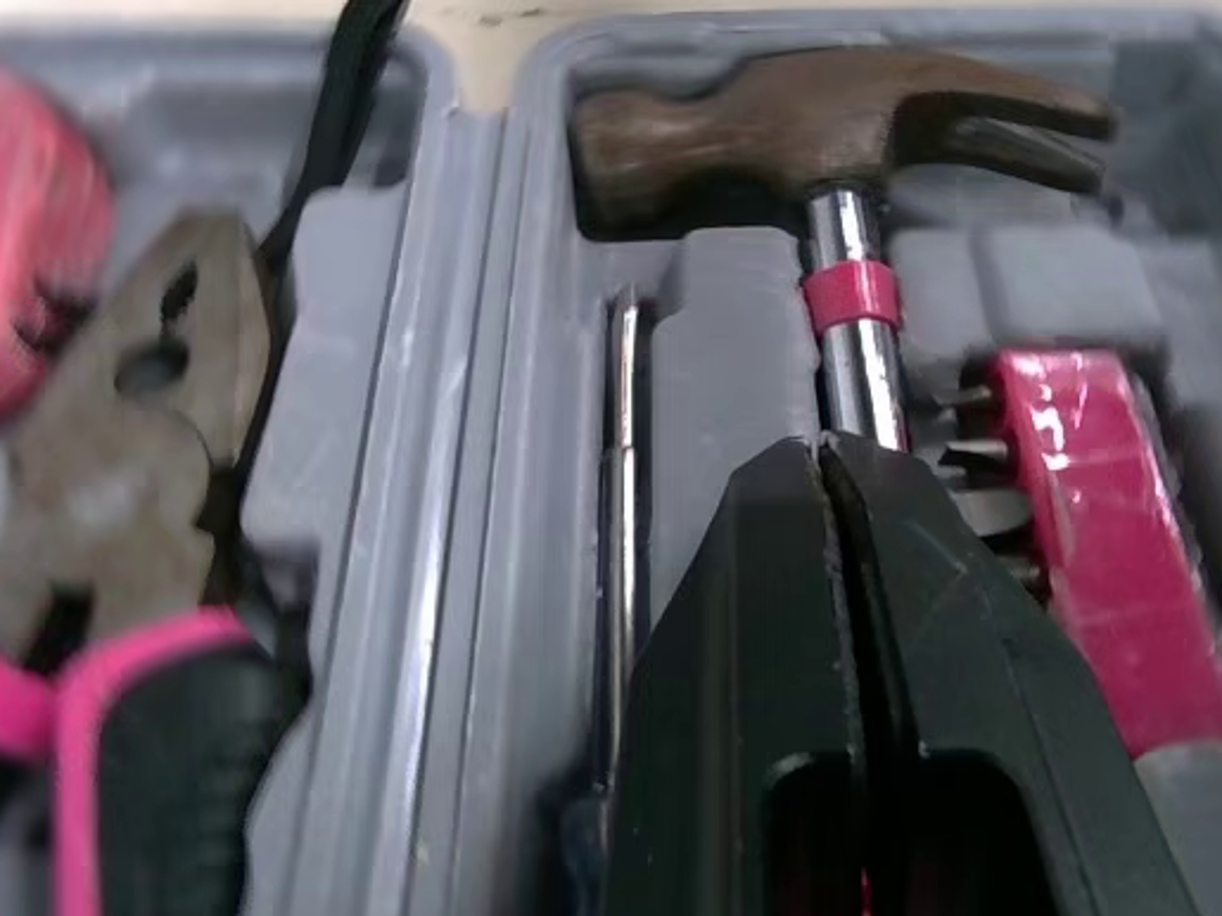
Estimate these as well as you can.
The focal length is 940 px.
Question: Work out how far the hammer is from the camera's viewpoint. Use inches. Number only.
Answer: 5

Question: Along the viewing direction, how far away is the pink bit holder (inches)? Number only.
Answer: 4

